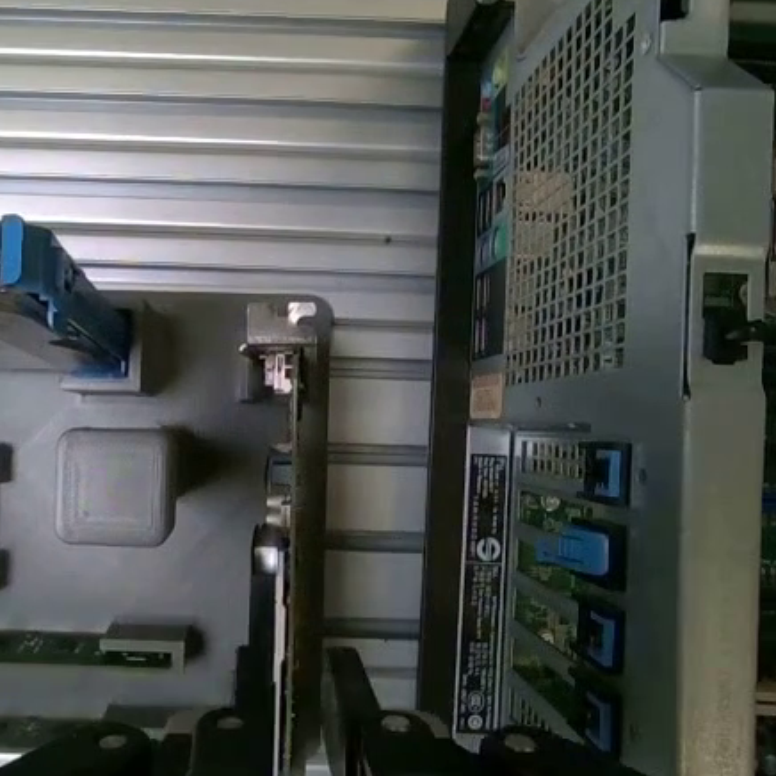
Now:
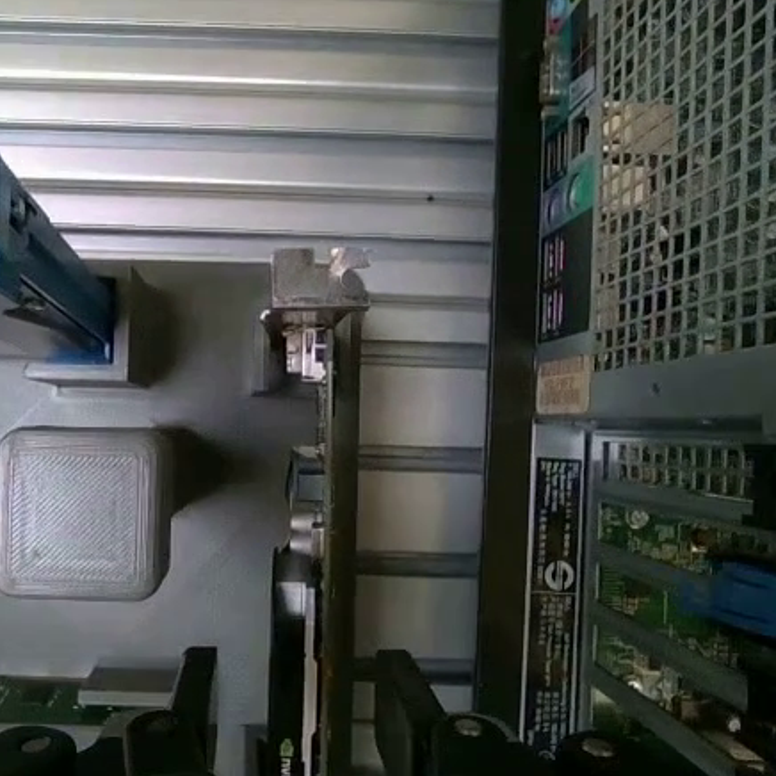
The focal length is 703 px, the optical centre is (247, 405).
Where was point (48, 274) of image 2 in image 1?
[83, 314]
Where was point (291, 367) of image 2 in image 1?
[268, 381]
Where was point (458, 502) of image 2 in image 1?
[409, 491]
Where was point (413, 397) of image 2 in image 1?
[373, 404]
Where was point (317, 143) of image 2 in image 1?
[295, 194]
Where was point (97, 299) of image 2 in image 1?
[114, 326]
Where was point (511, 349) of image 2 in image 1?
[450, 365]
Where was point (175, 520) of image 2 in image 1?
[178, 504]
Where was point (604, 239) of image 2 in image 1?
[517, 280]
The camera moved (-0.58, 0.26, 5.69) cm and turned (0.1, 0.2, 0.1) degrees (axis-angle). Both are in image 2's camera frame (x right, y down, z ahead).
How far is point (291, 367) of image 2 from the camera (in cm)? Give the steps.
Match in image 1: (268, 381)
Lens distortion: small
Without the rotation = (268, 381) rotated by (-0.1, -0.2, -0.1) degrees = (266, 382)
Disparity in x = 266 - 291 = -25 px
Pixels from centre = 266 - 247 = 19 px
Depth = (focal length * move right - pixels from centre * move ahead) / disparity = (703 * (-0.58) - 19 * 5.69) / (-25) = (-407.74 - 108.11) / (-25) = -515.85 / (-25) = 20.6 cm
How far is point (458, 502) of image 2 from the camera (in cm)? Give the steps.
Match in image 1: (409, 491)
Lens distortion: small
Without the rotation = (409, 491) rotated by (-0.1, -0.2, -0.1) degrees = (407, 492)
Disparity in x = 407 - 458 = -51 px
Pixels from centre = 407 - 247 = 160 px
Depth = (focal length * move right - pixels from centre * move ahead) / disparity = (703 * (-0.58) - 160 * 5.69) / (-51) = (-407.74 - 910.4) / (-51) = -1318.14 / (-51) = 25.8 cm
